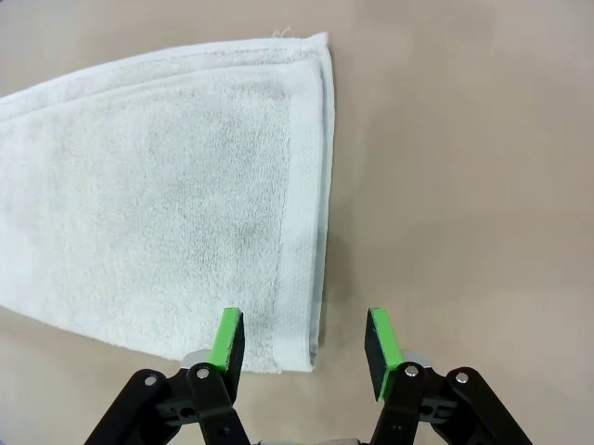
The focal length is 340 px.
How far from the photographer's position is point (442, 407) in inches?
3.50

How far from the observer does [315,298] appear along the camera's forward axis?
18.0 cm

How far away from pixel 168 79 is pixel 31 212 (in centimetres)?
15.7

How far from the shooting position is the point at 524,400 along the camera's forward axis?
17.2 centimetres

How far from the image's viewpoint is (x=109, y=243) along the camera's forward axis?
195mm

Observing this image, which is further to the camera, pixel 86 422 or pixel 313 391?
pixel 86 422

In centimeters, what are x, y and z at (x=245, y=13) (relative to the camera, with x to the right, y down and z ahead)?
(-3.0, -12.2, 16.1)

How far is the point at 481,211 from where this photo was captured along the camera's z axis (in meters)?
0.160

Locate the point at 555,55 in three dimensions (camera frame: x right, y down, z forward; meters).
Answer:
(0.151, -0.103, 0.136)

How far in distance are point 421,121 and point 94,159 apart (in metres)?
0.198

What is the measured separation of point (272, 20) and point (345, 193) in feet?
0.341

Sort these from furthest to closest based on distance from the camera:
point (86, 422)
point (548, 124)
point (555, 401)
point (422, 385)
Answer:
point (86, 422), point (555, 401), point (548, 124), point (422, 385)

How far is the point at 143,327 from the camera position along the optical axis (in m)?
0.201

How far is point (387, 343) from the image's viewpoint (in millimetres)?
113

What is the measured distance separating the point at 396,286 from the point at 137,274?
15.5 centimetres

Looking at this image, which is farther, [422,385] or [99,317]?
[99,317]

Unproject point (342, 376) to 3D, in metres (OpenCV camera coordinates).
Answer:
(0.026, 0.087, 0.187)

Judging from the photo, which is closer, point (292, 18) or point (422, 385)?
point (422, 385)

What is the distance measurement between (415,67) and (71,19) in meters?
0.248

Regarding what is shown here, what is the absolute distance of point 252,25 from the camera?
16.2cm

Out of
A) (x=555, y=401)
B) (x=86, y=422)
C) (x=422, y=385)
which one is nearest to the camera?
(x=422, y=385)

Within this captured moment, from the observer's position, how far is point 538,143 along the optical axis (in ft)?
0.486

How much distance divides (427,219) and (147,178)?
0.159 meters
